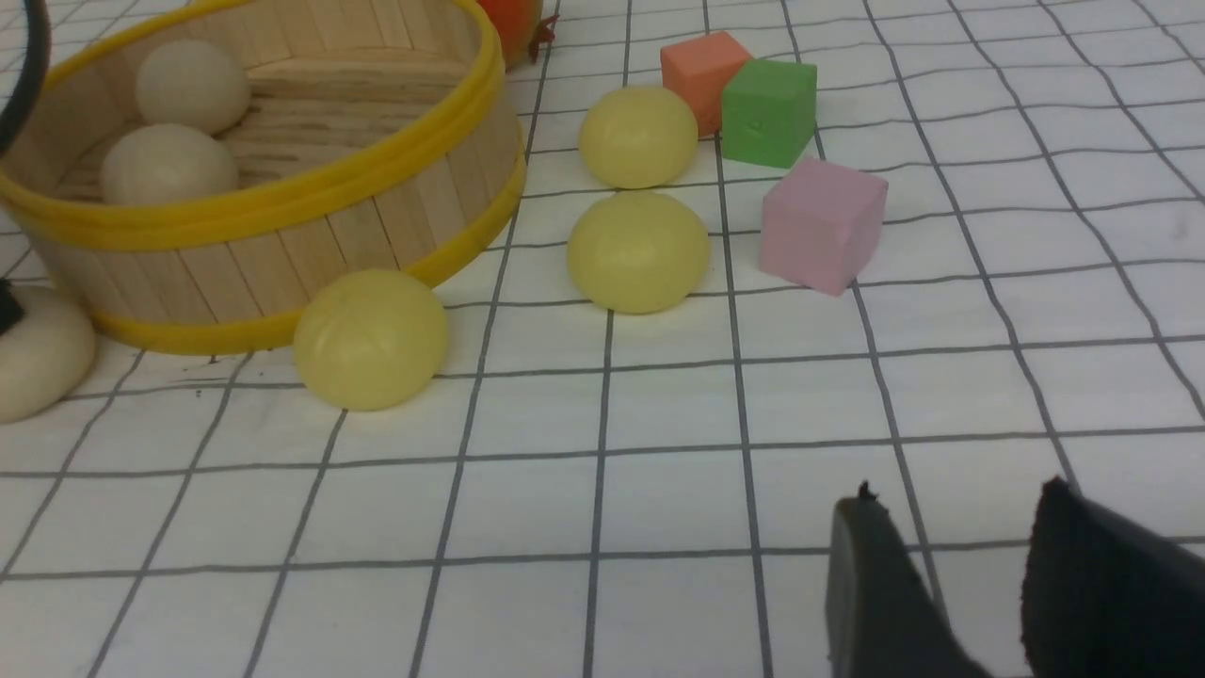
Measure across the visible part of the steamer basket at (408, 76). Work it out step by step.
True size ≈ 20.1 cm
Edge pixels: (38, 253), (503, 70)
Size in the image = √((503 - 38)² + (253 - 70)²) = 500 px
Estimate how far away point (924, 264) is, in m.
0.337
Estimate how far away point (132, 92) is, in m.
0.443
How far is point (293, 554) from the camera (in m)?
0.275
